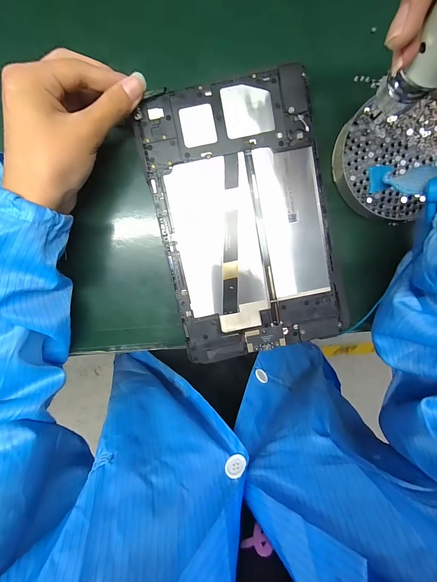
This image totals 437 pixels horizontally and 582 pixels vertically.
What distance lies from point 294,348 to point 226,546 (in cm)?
32.3

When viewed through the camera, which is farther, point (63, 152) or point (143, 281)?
point (143, 281)

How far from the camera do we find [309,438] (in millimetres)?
247

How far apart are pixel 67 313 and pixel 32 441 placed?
4.52 inches

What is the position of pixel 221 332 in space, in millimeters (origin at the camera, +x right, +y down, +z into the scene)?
(3, 39, 256)

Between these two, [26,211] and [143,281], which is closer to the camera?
[26,211]

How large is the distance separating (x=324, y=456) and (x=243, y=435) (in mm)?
77

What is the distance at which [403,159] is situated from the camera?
25.2 centimetres

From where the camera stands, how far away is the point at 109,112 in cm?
20.7

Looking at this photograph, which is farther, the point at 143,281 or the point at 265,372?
the point at 265,372

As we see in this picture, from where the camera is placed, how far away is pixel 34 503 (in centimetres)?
21.9

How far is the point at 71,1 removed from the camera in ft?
0.853

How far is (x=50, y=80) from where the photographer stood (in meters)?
0.186

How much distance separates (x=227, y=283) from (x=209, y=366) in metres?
0.208

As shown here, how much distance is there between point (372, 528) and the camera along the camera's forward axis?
181 millimetres

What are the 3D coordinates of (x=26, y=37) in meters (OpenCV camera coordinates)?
(-0.186, -0.246, 0.259)

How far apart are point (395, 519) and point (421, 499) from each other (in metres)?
0.039

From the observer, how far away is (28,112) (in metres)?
0.181

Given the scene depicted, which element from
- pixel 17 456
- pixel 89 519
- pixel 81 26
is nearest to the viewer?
pixel 89 519

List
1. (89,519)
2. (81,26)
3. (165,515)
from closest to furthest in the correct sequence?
(89,519), (165,515), (81,26)

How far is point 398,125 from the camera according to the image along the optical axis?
24.7 cm

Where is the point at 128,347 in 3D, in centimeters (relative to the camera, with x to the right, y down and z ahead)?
(-9.6, 6.0, 28.6)

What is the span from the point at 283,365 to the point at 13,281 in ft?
1.123
